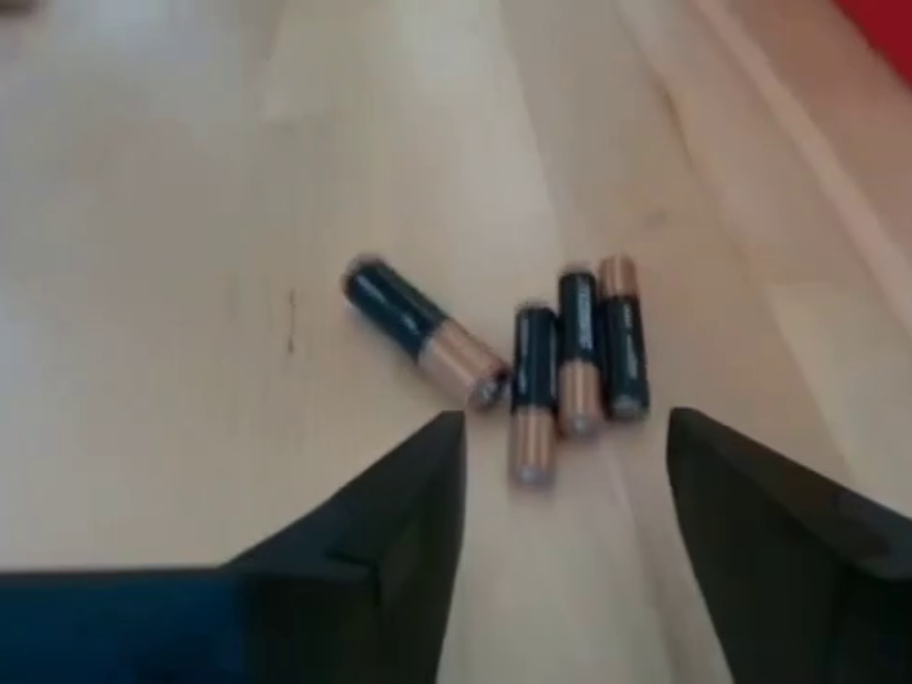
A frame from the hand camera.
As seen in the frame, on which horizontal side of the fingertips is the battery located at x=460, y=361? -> Left.
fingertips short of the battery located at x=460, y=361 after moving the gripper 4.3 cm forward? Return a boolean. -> False
